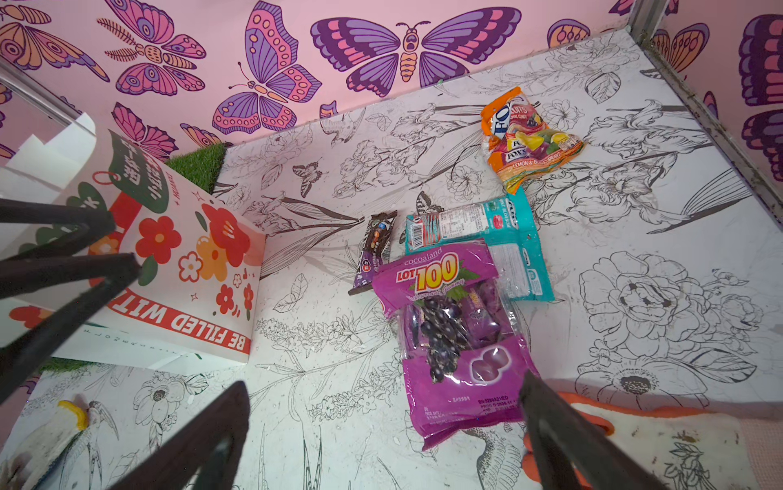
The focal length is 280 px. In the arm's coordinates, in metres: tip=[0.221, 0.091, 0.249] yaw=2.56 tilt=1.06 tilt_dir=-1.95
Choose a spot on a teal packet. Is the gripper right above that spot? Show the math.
Teal packet: pixel (498, 220)
Going straight down, the gripper lands at: (458, 416)
Offset right in the picture: about 0.073 m
Offset up in the picture: about 0.194 m
Picture right, in the arm's axes = (cos(yaw), sin(yaw)) = (cos(2.56), sin(2.56)) = (-0.836, 0.549)
Picture up, in the arm's axes = (-sin(yaw), cos(yaw)) = (-0.549, -0.836)
Move = offset right * picture right + offset up * picture up = 0.073 * (-0.836, 0.549) + 0.194 * (-0.549, -0.836) = (-0.168, -0.122) m
Target = tip + move = (0.221, 0.091) + (-0.168, -0.122) = (0.053, -0.031) m
Distance to move = sqrt((-0.168)^2 + (-0.122)^2) = 0.208 m
Lined up (within 0.02 m)? 0.208 >= 0.02, so no
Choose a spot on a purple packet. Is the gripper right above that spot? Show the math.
Purple packet: pixel (381, 221)
Going straight down, the gripper lands at: (458, 416)
Offset right in the picture: about -0.079 m
Offset up in the picture: about 0.222 m
Picture right, in the arm's axes = (cos(yaw), sin(yaw)) = (cos(2.56), sin(2.56)) = (-0.836, 0.549)
Picture up, in the arm's axes = (-sin(yaw), cos(yaw)) = (-0.549, -0.836)
Move = offset right * picture right + offset up * picture up = -0.079 * (-0.836, 0.549) + 0.222 * (-0.549, -0.836) = (-0.056, -0.229) m
Target = tip + move = (0.221, 0.091) + (-0.056, -0.229) = (0.165, -0.138) m
Distance to move = sqrt((-0.056)^2 + (-0.229)^2) = 0.236 m
Lined up (within 0.02 m)? 0.236 >= 0.02, so no
